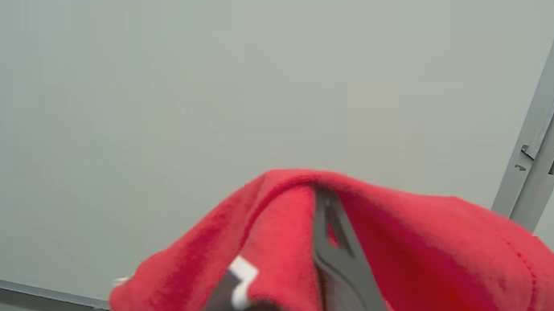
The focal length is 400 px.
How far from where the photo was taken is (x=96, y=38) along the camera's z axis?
580mm

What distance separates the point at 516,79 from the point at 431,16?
0.152m

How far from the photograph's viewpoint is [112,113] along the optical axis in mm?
617

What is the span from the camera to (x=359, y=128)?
582 millimetres

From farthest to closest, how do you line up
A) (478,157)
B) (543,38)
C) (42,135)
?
(42,135), (478,157), (543,38)

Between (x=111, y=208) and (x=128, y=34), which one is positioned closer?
(x=128, y=34)

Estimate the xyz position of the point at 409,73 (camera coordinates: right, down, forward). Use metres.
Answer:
(0.187, -0.115, 0.547)

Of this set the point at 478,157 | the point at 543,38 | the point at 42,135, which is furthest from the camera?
the point at 42,135

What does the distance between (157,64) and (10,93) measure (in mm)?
248

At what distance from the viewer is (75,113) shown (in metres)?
0.624

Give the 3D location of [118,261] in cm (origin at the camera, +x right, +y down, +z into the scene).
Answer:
(-28.3, 19.0, 71.2)

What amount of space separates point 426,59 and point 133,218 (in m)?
0.529

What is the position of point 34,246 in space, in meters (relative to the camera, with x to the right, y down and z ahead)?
(-0.438, 0.165, 0.722)

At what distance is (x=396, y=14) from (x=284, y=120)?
0.212 metres

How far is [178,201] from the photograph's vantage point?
25.80 inches

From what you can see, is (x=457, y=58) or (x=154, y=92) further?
(x=154, y=92)

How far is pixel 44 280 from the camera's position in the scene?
0.748 meters

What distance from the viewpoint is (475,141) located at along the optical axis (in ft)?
1.865

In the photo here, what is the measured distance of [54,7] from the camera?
57.0cm

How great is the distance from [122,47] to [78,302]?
1.634 feet

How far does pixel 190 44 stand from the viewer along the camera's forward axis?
56.8 cm

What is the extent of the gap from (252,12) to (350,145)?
0.237m

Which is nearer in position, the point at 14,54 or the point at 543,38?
the point at 543,38
